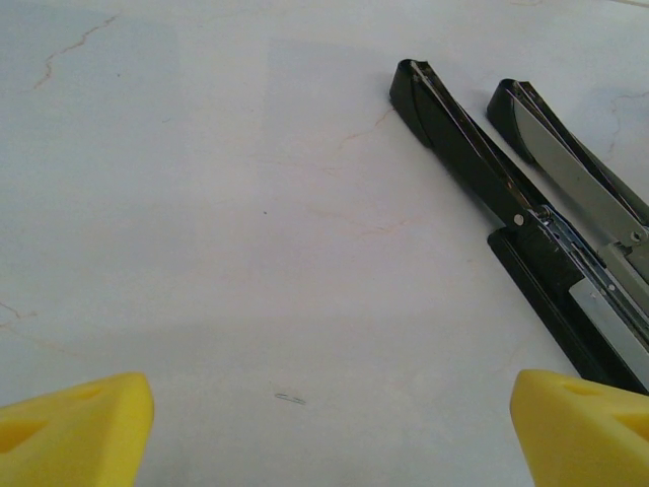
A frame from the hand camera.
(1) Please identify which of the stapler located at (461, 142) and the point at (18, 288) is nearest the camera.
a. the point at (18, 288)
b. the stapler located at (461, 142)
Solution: a
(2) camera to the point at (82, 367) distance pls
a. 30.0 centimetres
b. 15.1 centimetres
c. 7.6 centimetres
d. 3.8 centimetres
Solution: b
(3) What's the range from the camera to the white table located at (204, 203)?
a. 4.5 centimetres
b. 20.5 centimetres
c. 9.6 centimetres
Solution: b
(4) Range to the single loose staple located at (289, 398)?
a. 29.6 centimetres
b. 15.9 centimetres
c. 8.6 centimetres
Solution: b
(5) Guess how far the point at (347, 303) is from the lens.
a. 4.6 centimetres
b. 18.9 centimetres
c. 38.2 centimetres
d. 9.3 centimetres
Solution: b
